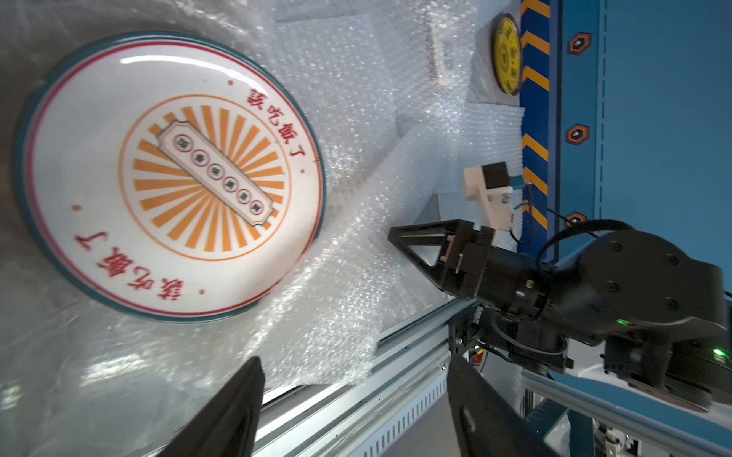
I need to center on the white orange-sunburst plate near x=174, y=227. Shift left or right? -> left
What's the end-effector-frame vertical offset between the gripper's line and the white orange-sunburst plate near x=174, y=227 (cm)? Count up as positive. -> 0.7
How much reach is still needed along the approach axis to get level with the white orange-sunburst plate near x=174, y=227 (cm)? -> 9.4
